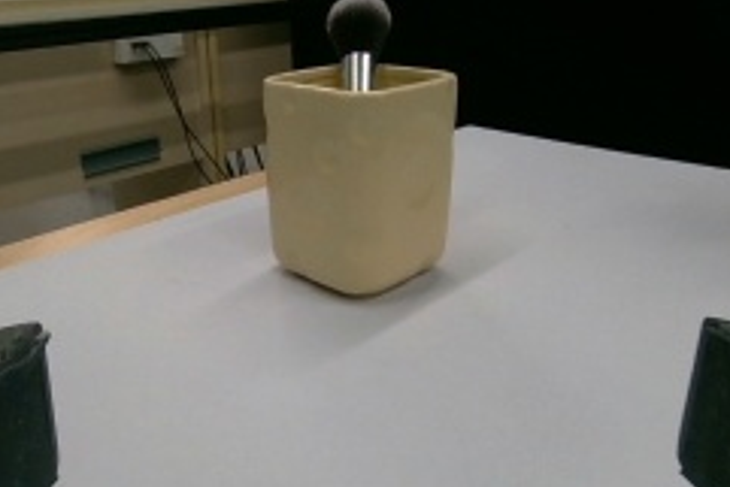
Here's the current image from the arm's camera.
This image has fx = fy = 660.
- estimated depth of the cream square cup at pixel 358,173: 318 millimeters.
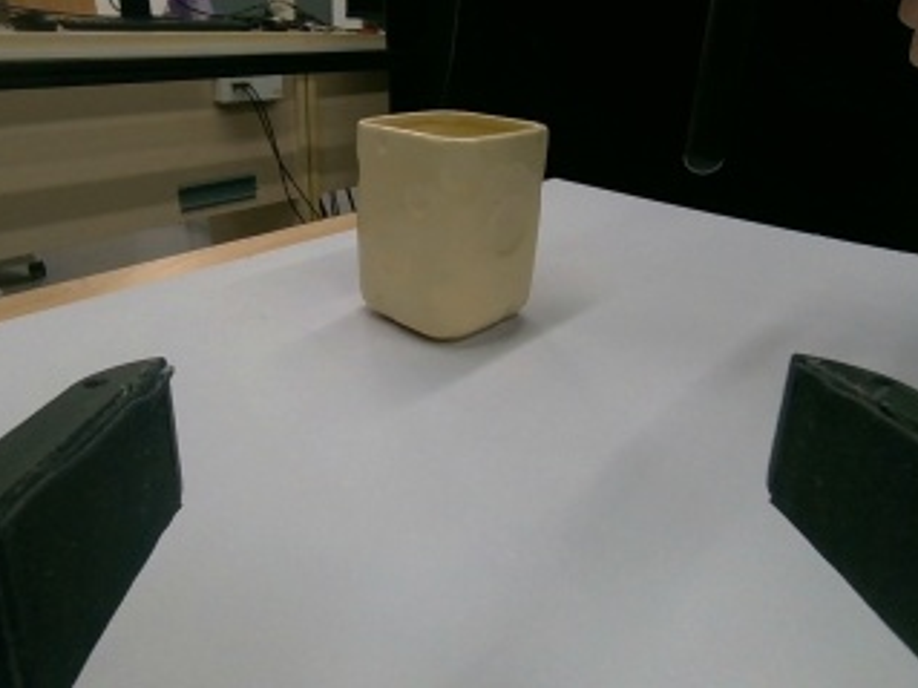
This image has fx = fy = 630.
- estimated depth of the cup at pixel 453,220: 306 millimeters.
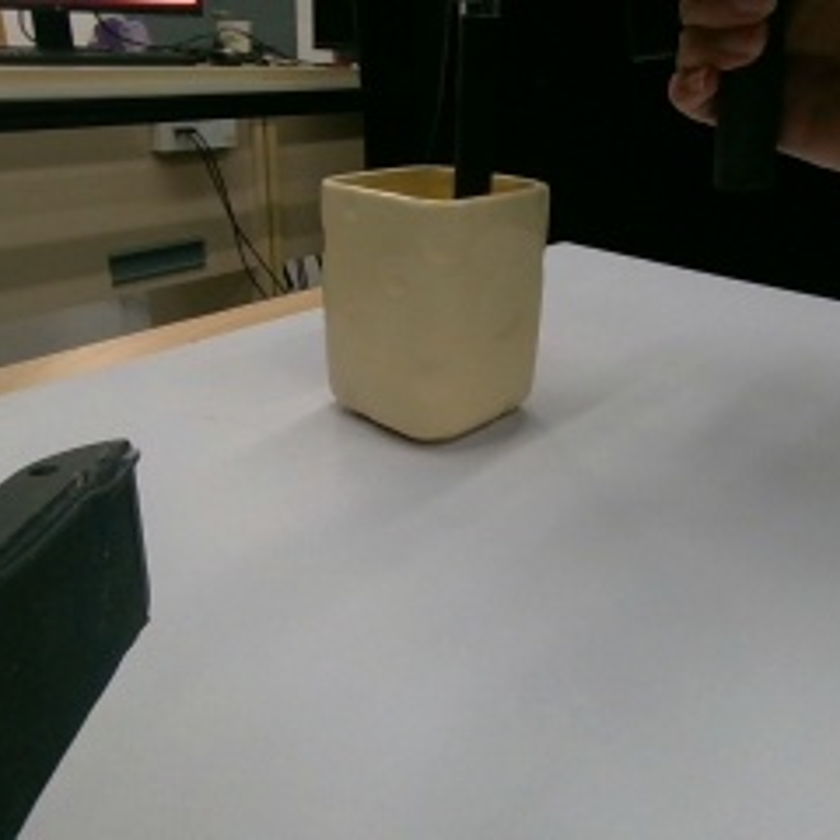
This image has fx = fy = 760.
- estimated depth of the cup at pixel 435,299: 310 millimeters.
